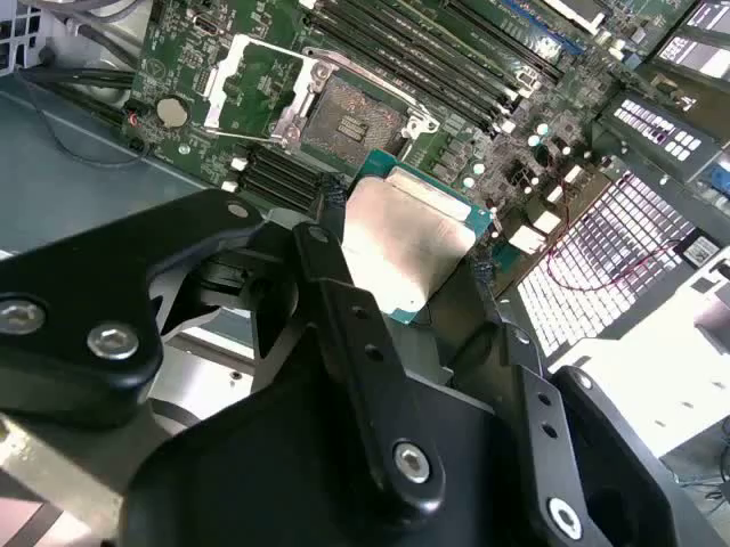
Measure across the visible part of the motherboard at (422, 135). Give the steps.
True size ≈ 32.8 cm
Edges: (124, 135), (590, 135)
Size in pixels = 590 − 124 = 466 px
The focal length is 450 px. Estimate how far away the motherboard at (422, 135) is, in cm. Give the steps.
Distance = focal length × true size ÷ size in pixels = 450 × 32.8 ÷ 466 = 31.7 cm
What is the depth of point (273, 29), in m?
0.281
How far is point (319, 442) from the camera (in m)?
0.066
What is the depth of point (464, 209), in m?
0.148
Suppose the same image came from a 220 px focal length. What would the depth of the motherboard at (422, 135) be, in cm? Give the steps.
Distance = focal length × true size ÷ size in pixels = 220 × 32.8 ÷ 466 = 15.5 cm
